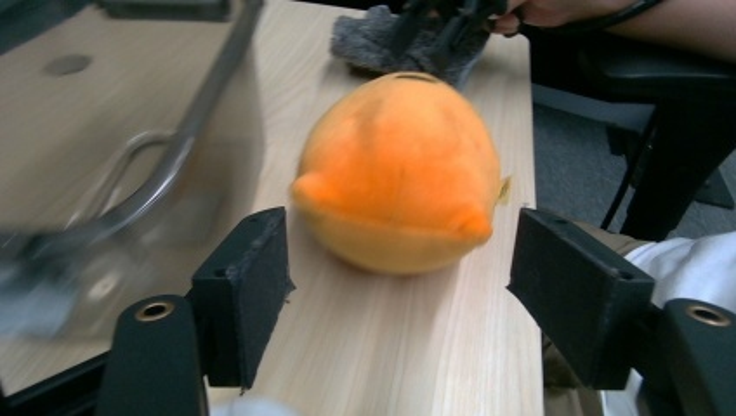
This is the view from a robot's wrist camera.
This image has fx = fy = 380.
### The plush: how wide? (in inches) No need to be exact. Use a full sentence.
The plush has a width of 5 inches.

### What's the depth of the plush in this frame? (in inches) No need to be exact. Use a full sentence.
Measured from the camera, the plush is 7 inches away.

